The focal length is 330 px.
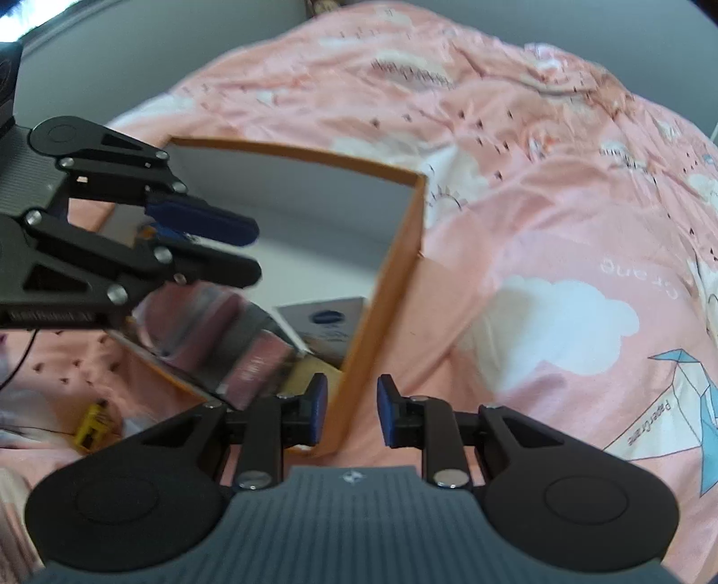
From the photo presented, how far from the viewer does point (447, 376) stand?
283 millimetres

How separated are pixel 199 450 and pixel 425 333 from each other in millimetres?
253

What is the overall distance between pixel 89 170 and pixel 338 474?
16.2cm

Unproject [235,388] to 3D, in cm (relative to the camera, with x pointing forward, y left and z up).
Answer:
(21.4, 8.1, -5.8)

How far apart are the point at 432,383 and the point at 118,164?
0.280 meters

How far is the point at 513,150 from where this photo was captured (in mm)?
442

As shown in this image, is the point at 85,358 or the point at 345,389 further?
the point at 85,358

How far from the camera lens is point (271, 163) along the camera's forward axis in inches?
11.87

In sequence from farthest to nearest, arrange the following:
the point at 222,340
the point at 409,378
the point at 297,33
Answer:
the point at 297,33, the point at 409,378, the point at 222,340

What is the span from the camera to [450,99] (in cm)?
48.5

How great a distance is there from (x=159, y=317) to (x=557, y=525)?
0.263 metres

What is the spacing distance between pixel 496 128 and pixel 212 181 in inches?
16.98

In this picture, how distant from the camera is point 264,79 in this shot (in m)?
0.580

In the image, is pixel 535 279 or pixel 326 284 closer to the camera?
pixel 535 279

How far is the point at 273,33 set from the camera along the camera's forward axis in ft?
4.948

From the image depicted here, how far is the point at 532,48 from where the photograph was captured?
2.627ft

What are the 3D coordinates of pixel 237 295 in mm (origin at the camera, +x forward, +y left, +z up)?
(250, 91, 5)

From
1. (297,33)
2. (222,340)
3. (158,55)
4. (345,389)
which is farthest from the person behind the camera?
(158,55)

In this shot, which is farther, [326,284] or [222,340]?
[326,284]

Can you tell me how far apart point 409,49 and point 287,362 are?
685 millimetres

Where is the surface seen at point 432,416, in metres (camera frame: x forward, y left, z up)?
(0.090, -0.022, -0.032)

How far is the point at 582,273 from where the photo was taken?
0.780 feet

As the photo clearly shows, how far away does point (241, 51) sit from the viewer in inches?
26.36
